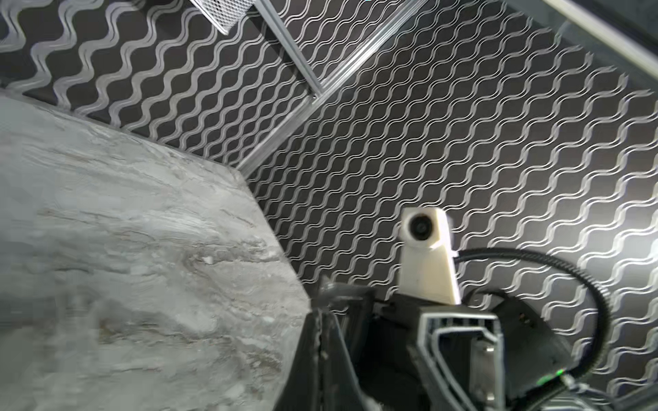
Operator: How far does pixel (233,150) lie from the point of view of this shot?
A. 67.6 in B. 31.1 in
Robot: B.
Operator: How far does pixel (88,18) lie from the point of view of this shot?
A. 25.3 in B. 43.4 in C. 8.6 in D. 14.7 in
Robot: D.
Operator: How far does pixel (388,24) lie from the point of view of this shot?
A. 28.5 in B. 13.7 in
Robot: A.
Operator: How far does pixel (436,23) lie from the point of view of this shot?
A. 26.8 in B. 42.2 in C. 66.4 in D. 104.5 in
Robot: A.
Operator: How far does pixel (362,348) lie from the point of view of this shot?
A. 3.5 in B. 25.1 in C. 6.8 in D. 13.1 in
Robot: C.
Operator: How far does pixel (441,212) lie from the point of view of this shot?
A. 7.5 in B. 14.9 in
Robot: A.
